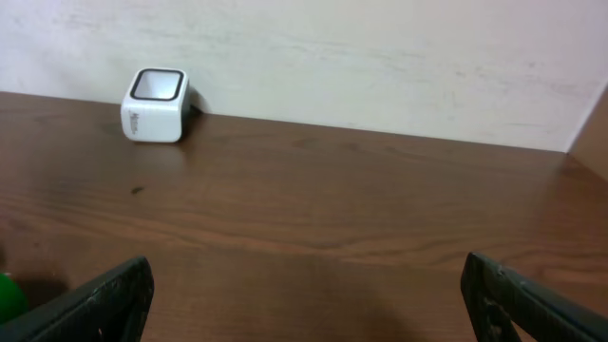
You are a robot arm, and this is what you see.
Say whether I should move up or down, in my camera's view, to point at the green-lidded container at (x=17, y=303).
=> down
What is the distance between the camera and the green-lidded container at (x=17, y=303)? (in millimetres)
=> 212 mm
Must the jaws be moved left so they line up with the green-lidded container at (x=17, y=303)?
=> yes
